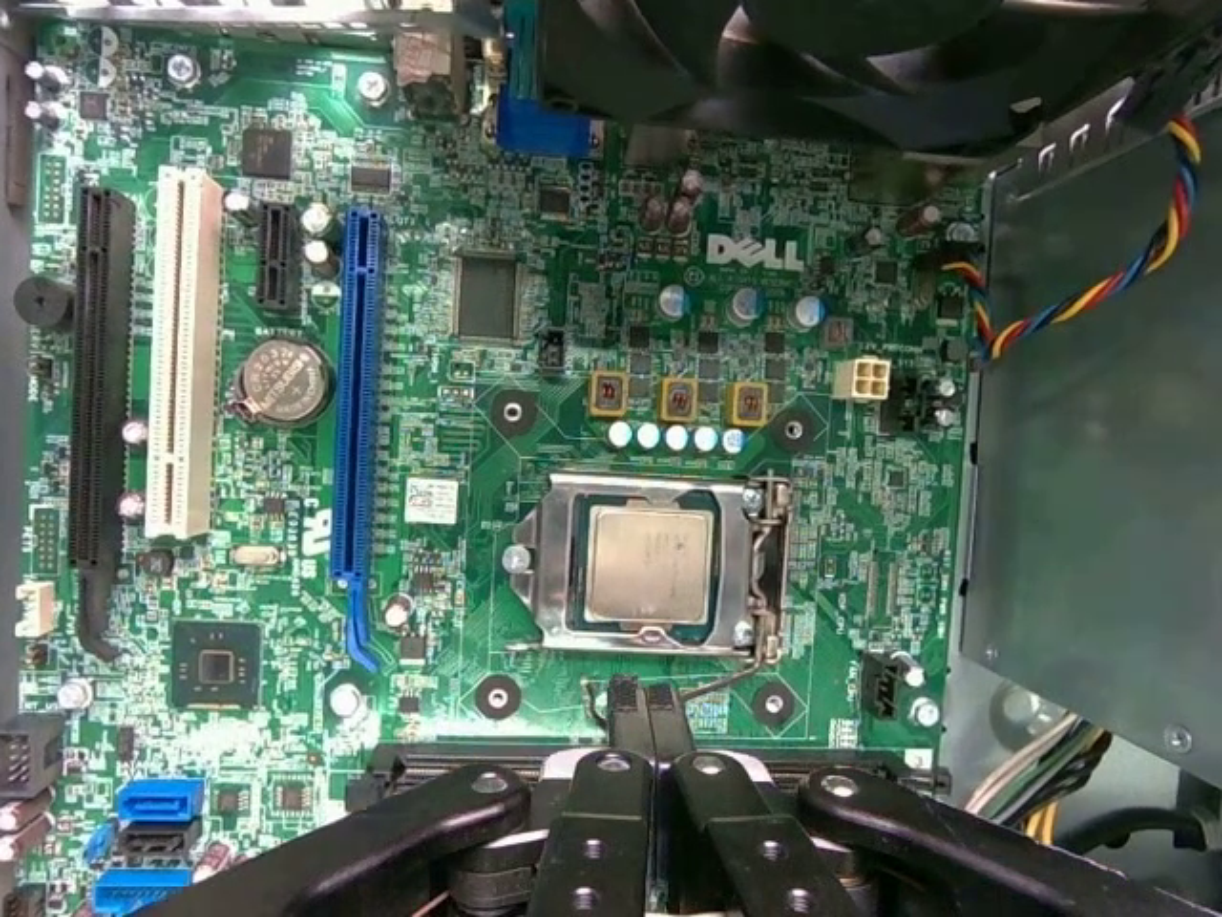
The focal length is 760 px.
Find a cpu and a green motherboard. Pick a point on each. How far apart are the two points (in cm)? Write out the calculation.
Cpu: pixel (652, 566), depth ≈ 19.7 cm
Green motherboard: pixel (573, 232), depth ≈ 19.7 cm
Difference across the image ≈ 8.9 cm
Depth difference = 19.7 − 19.7 = 0.0 cm
Straight-line distance = √(difference across the image² + depth difference²) = √(8.9² + 0.0²) = 8.9 cm
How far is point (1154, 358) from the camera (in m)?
0.16
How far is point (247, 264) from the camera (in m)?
0.19
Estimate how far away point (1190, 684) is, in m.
0.14
